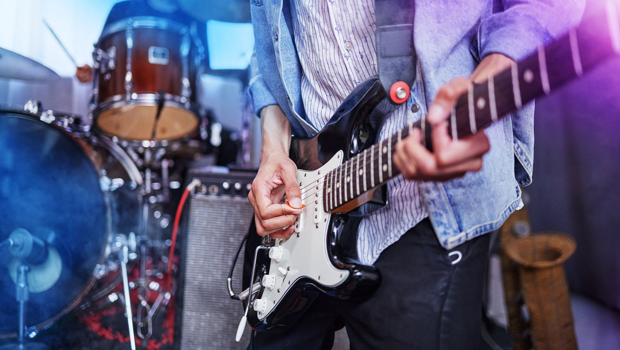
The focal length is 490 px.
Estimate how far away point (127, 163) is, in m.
1.510
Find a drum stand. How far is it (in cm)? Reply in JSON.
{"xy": [145, 243], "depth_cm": 145.3}
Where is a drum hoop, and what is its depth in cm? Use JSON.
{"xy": [146, 102], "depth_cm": 142.6}
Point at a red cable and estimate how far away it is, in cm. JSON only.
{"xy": [174, 236], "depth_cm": 123.5}
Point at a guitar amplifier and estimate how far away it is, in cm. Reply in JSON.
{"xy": [212, 261], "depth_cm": 109.9}
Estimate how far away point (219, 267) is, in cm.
109.8
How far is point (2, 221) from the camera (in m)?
1.129
